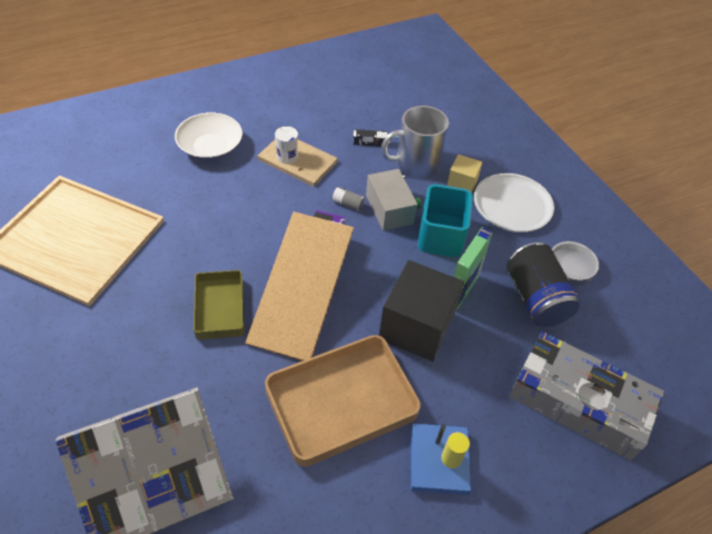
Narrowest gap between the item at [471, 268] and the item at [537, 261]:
4 centimetres
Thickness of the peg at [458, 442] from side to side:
3 centimetres
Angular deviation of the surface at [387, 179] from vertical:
90°
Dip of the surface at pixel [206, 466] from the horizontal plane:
38°
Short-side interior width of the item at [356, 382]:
13 centimetres
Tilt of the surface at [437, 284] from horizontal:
0°
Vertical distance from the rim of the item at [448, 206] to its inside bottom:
6 centimetres
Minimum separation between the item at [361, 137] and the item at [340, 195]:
13 centimetres
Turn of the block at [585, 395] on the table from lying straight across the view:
31°
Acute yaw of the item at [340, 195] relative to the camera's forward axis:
68°
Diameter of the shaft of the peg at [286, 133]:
4 centimetres
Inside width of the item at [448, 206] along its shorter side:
6 centimetres
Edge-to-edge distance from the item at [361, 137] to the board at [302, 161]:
6 centimetres
